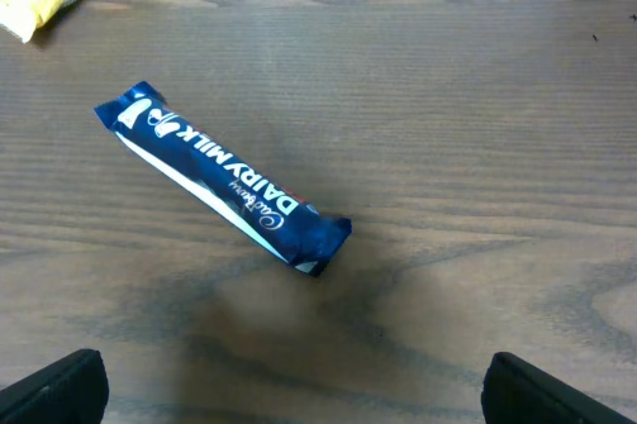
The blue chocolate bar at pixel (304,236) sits one hundred ninety-one millimetres from the camera.
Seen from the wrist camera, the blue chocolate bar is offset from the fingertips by seven millimetres right.
